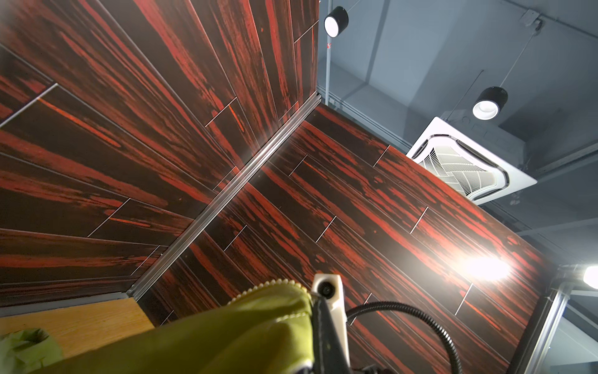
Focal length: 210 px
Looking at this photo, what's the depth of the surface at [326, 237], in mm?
720

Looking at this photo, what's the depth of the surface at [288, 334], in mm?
72

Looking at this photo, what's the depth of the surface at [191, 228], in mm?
730

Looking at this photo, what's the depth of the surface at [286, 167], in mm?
812

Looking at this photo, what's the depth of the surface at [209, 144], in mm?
578

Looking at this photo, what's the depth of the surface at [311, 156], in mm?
820

